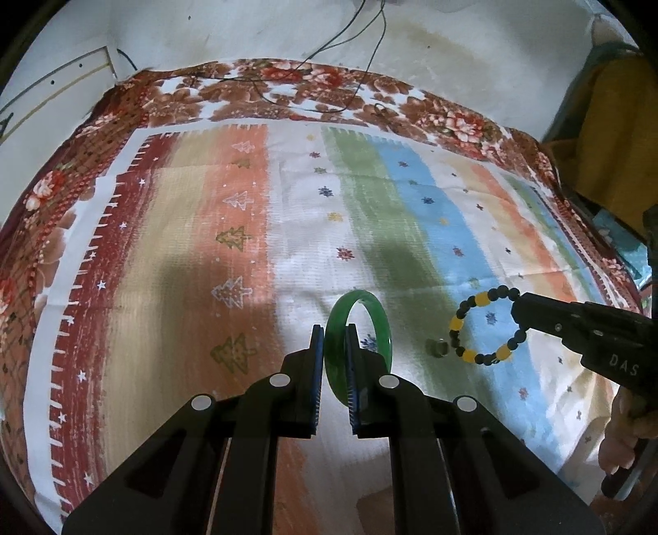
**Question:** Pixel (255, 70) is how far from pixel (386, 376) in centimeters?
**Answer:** 91.0

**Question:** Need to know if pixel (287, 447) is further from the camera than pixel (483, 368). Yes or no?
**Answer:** No.

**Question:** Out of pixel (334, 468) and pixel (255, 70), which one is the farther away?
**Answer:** pixel (255, 70)

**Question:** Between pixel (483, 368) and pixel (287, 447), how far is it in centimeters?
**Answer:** 23.5

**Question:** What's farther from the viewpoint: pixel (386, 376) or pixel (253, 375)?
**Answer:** pixel (253, 375)

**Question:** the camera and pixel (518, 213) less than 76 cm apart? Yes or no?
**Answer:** Yes.

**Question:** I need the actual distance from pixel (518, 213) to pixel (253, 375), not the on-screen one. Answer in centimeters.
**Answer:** 69.5

